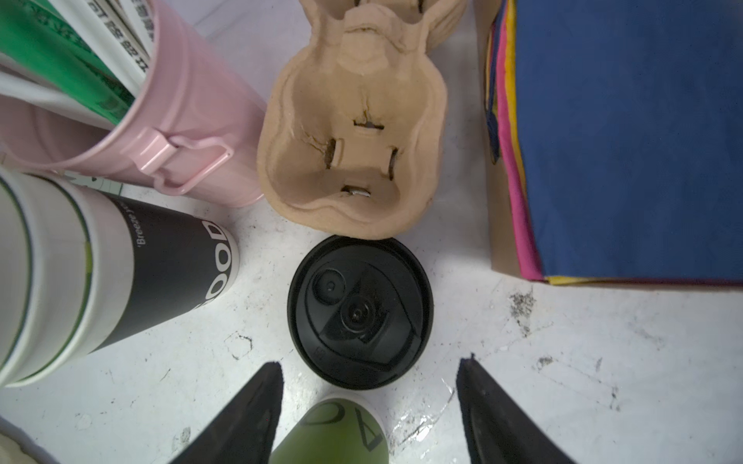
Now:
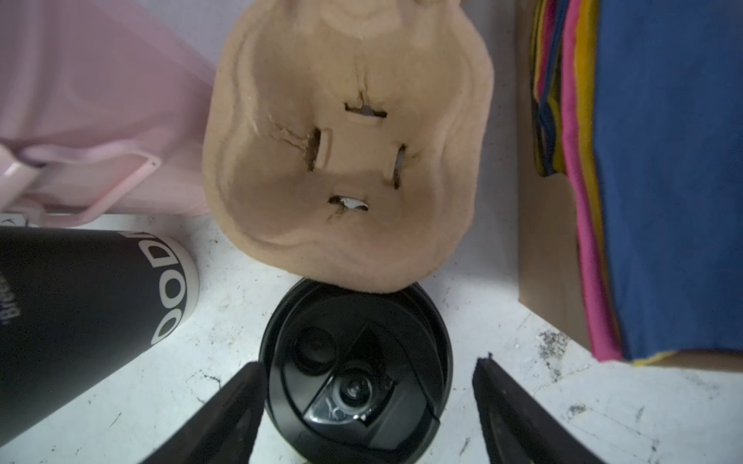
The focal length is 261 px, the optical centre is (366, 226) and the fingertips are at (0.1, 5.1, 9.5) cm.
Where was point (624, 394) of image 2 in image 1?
[584, 347]
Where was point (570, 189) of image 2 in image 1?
[504, 166]
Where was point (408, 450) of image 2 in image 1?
[396, 361]
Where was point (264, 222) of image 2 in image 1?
[295, 197]
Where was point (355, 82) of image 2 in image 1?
[360, 105]
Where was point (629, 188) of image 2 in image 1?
[543, 164]
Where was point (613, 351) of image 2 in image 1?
[536, 273]
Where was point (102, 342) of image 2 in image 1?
[180, 280]
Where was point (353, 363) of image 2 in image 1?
[356, 294]
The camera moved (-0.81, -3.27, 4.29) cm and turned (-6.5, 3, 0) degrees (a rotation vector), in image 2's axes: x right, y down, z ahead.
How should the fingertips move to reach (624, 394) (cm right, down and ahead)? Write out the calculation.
Match in image 1: (584, 347)
Lens distortion: small
Without the rotation = (584, 347) rotated by (6.5, -3, 0) degrees = (553, 309)
Shift in y = 309 − 394 = -85 px
Pixels from centre = 309 − 226 = 83 px
Depth = (focal length × move down − pixels from centre × move ahead) / shift = (261 × (-3.27) − 83 × 4.29) / (-85) = (-853.47 − 356.07) / (-85) = -1209.54 / (-85) = 14.2 cm
Right of the camera ≈ 14.1 cm
Down from the camera ≈ 8.6 cm
Offset = (right, down, depth) − fingertips = (14.1, 8.6, 14.2) − (0.1, 5.1, 9.5) = (14.0, 3.5, 4.7) cm
Would closing now pinch that exact spot? no
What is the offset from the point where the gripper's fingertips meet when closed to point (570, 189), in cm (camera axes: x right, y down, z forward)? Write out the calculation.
Match in image 1: (504, 166)
Lens distortion: small
Without the rotation = (504, 166) rotated by (6.5, -3, 0) degrees = (491, 136)
Shift in x = 491 − 570 = -79 px
Pixels from centre = 491 − 366 = 125 px
Depth = (focal length × move right − pixels from centre × move ahead) / shift = (261 × (-0.81) − 125 × 4.29) / (-79) = (-211.41 − 536.25) / (-79) = -747.66 / (-79) = 9.5 cm
Right of the camera = (x − centre x) × depth / focal length = (570 − 366) × 9.5 / 261 = 7.4 cm
Down from the camera = (y − centre y) × depth / focal length = (189 − 226) × 9.5 / 261 = -1.3 cm
Offset = (right, down, depth) − fingertips = (7.4, -1.3, 9.5) − (0.1, 5.1, 9.5) = (7.3, -6.4, 0.0) cm
Would closing now pinch that exact spot? no
